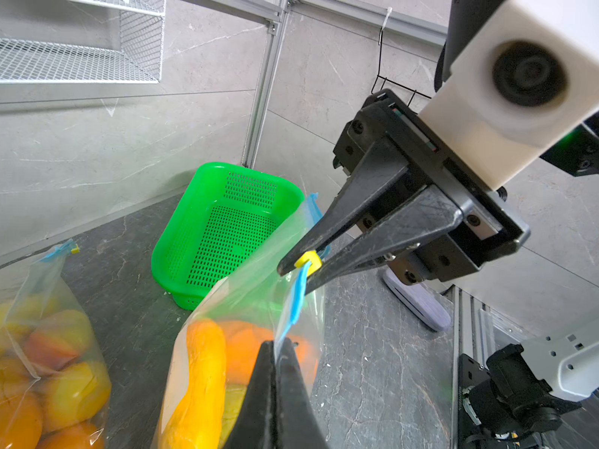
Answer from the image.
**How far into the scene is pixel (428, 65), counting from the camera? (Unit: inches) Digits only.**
22.7

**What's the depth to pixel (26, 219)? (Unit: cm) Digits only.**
39.1

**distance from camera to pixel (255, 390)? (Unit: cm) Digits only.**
7.1

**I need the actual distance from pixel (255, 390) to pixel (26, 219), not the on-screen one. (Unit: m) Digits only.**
0.564

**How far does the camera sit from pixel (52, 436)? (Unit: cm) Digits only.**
20.8

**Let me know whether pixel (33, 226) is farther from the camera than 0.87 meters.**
nope

